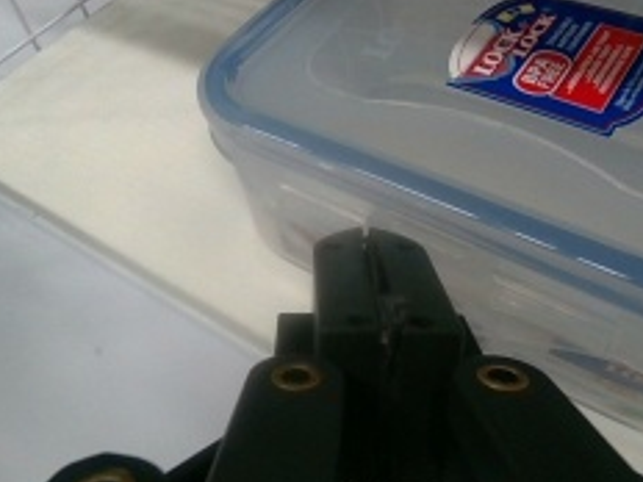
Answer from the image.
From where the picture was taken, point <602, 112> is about 9.3 centimeters away.
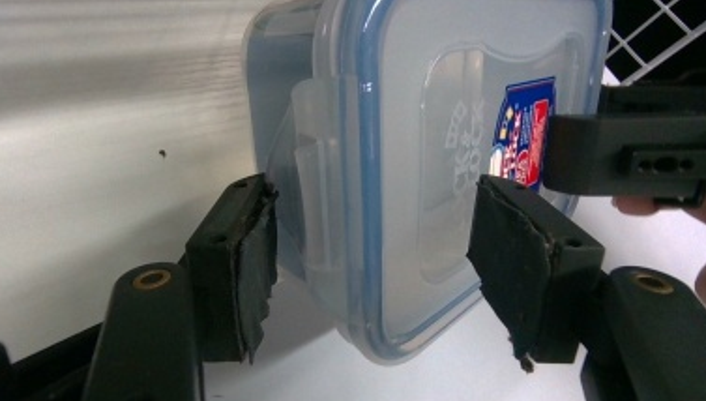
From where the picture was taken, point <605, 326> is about 6.7 centimeters away.
